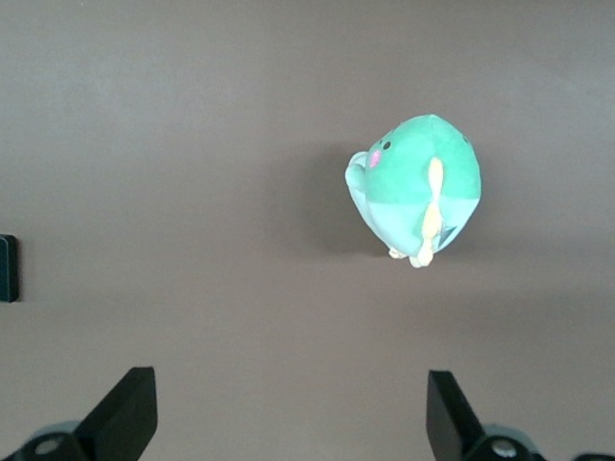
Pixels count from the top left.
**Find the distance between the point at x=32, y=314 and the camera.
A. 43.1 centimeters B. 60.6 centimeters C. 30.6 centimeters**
B

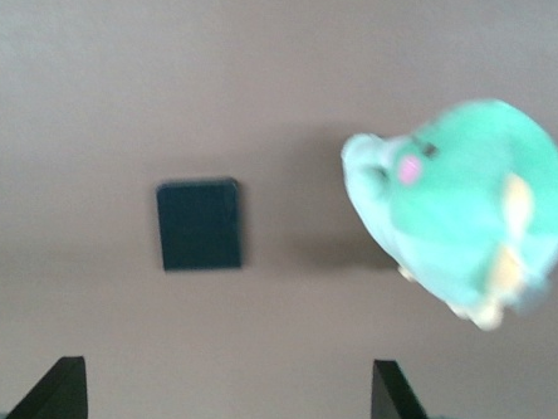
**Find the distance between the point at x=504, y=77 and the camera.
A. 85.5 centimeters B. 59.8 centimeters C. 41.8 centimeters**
C

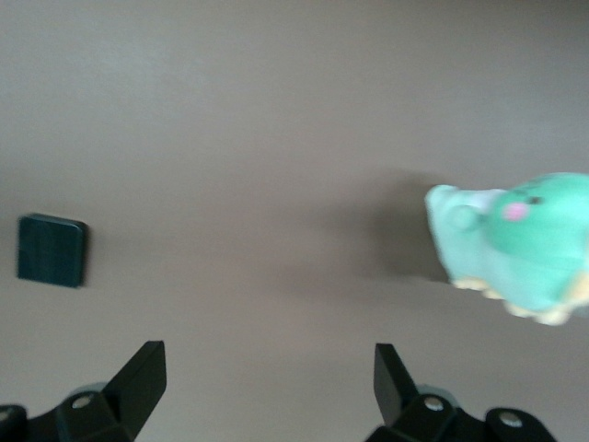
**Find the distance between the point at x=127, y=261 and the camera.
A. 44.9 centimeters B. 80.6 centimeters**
A

